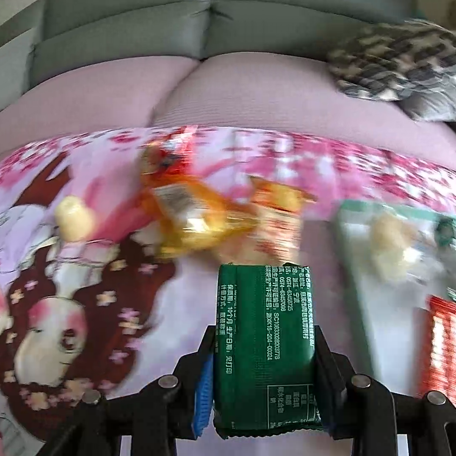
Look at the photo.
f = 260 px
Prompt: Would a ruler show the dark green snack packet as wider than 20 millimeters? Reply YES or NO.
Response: YES

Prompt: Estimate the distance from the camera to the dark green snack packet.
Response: Looking through the camera, the dark green snack packet is about 102 millimeters away.

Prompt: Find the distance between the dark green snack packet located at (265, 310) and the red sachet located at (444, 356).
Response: The estimated distance from the red sachet located at (444, 356) to the dark green snack packet located at (265, 310) is 179 millimeters.

